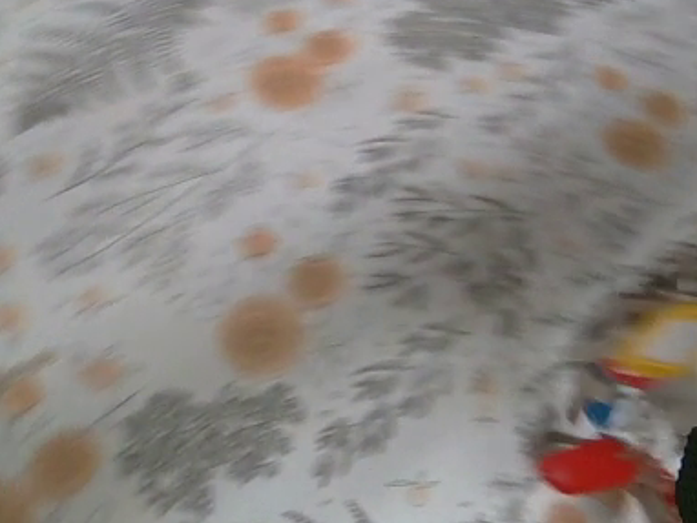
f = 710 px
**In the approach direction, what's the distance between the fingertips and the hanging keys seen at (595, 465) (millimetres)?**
169 mm.

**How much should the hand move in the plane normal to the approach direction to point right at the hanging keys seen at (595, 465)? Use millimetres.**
Right: 125 mm, down: 174 mm.

